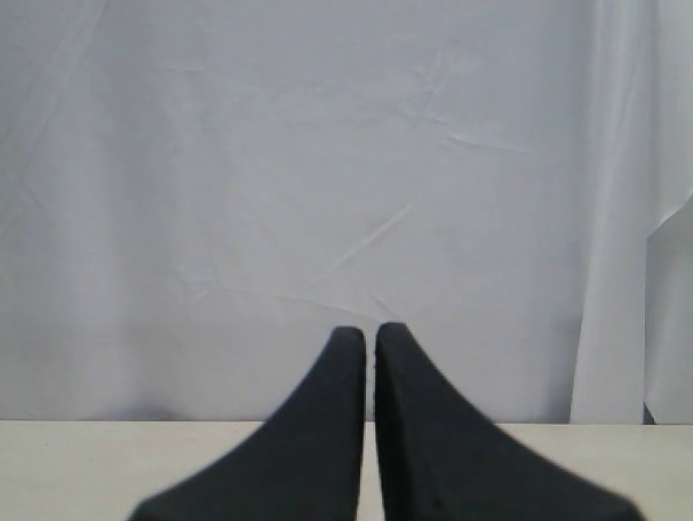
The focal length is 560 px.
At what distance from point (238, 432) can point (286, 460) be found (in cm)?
69.7

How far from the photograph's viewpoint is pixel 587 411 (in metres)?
0.748

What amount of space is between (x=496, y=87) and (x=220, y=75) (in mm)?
343

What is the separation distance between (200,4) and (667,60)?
553mm

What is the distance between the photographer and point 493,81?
2.258 feet

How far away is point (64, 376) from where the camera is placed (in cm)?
77.1

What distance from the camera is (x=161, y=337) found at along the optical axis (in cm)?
76.0

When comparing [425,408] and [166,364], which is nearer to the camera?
[425,408]

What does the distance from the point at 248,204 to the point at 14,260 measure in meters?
0.314

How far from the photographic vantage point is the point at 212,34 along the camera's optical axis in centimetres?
68.2

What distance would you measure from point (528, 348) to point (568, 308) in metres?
0.074

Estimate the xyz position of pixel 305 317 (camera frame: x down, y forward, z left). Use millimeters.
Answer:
(76, 755, 54)

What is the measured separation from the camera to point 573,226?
0.717 m

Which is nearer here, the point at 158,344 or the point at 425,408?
the point at 425,408

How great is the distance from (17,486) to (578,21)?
810 mm

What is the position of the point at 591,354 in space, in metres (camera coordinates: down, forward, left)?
(0.120, 0.734, -0.315)

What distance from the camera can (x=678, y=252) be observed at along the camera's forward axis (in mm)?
704

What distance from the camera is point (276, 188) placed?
72.1 cm

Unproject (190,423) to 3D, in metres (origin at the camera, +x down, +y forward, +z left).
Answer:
(0.210, 0.749, 0.203)

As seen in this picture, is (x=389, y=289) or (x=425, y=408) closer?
(x=425, y=408)

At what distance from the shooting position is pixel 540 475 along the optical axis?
0.063 meters
